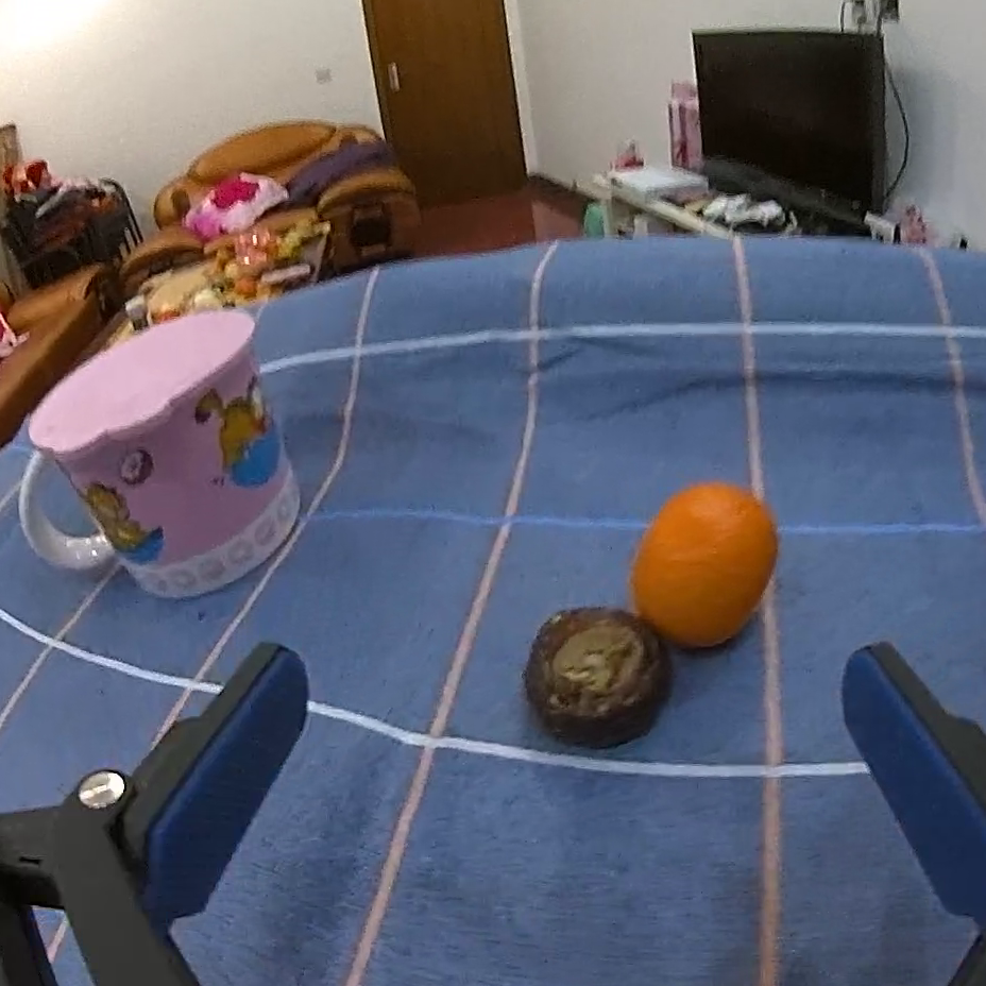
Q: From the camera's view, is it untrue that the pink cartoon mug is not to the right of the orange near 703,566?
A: no
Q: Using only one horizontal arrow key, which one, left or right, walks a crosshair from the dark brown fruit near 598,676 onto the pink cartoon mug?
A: left
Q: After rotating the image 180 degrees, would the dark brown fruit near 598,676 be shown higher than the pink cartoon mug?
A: yes
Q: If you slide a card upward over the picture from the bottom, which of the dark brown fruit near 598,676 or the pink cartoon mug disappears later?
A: the pink cartoon mug
